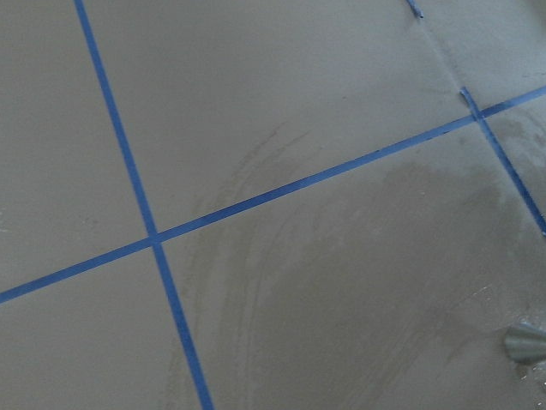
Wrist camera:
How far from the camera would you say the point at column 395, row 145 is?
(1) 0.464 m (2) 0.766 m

(1) 0.464 m

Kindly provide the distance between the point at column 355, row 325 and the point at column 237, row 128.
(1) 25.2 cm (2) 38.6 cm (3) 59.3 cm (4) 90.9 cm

(1) 25.2 cm

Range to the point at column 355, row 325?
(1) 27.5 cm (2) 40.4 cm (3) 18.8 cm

(2) 40.4 cm

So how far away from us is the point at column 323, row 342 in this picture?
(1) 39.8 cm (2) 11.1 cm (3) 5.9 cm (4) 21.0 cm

(1) 39.8 cm

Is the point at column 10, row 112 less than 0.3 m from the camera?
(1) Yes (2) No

(2) No

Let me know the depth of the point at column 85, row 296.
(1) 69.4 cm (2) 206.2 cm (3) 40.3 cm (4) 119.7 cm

(3) 40.3 cm

